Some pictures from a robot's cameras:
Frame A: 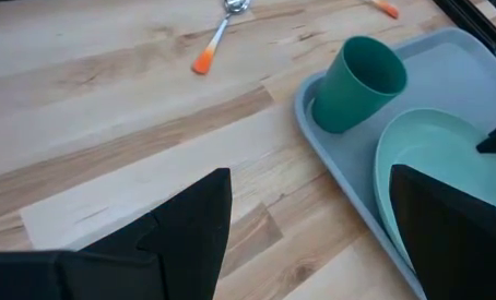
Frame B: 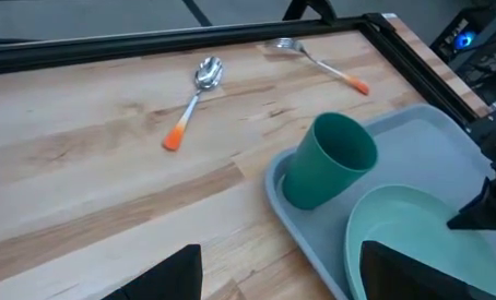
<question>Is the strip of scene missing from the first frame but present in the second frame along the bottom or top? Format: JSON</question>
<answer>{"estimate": "top"}</answer>
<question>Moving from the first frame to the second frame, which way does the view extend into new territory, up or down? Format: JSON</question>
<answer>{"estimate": "up"}</answer>
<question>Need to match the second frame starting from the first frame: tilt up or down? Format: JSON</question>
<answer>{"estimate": "up"}</answer>
